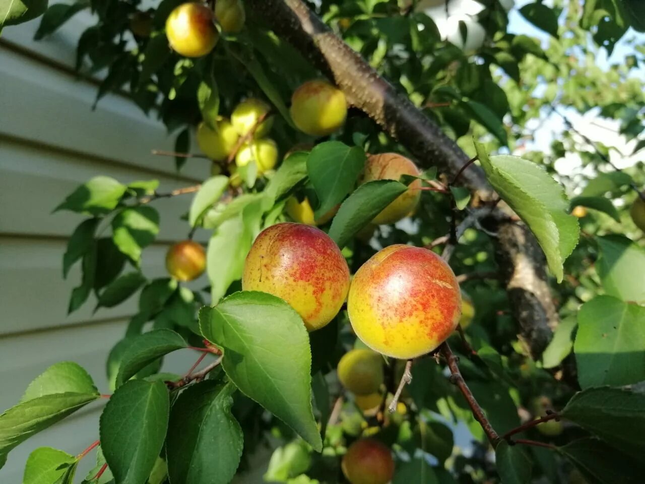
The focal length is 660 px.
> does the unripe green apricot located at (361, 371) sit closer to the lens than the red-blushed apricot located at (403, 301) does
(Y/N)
N
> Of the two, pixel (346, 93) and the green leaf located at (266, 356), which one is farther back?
pixel (346, 93)
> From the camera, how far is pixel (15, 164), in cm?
53.3
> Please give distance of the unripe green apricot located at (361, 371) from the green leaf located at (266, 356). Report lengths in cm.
25.1
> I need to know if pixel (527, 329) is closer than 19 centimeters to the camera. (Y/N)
N
